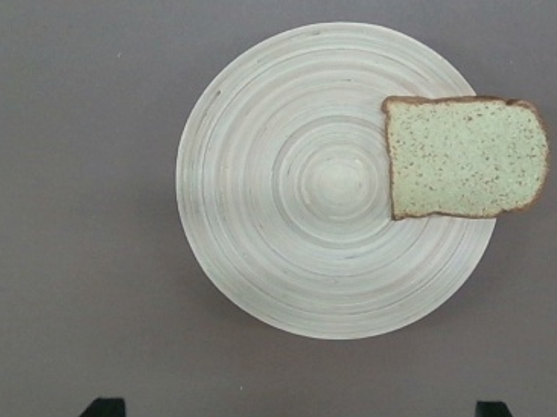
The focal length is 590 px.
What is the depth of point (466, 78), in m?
0.563
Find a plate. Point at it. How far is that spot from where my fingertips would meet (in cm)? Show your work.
Where the fingertips would meet: at (304, 412), depth ≈ 16.4 cm
Plate: at (291, 200), depth ≈ 57.3 cm
Ahead = object depth - fingertip depth = 57.3 - 16.4 = 40.9 cm
Right of the fingertips ≈ -3.8 cm
Down from the fingertips ≈ -5.2 cm
Total distance = √(ahead² + right² + down²) = √(40.9² + (-3.8)² + (-5.2)²) = 41.4 cm
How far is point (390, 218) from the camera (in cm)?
57.8
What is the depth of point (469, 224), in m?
0.556
